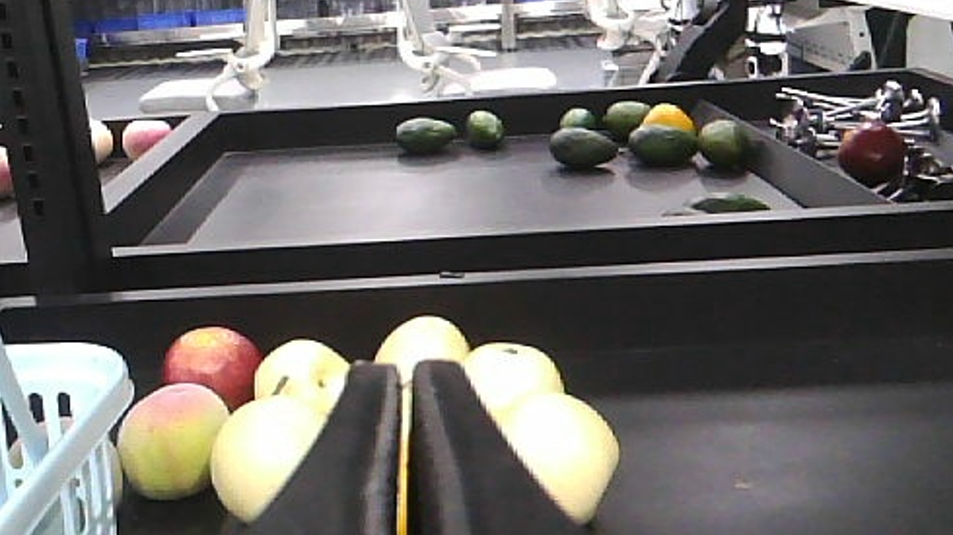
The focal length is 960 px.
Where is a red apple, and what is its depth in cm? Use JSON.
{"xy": [872, 154], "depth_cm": 117.7}
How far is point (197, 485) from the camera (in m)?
0.65
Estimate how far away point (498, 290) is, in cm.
81.2
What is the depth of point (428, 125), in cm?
151.3
